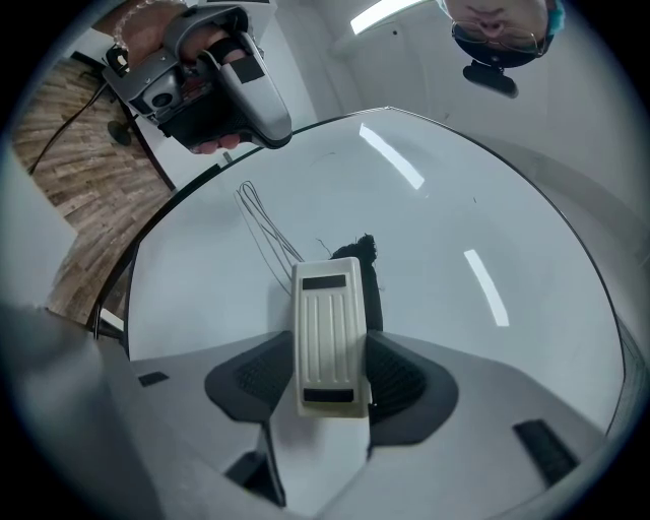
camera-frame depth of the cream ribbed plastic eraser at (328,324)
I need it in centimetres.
Approx. 9.6 centimeters.

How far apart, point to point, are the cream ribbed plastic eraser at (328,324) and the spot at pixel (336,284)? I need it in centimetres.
Approx. 2.7 centimeters.

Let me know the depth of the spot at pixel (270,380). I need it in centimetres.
Approx. 6.6 centimeters.

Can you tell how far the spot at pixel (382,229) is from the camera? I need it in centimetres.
Approx. 15.8 centimeters.

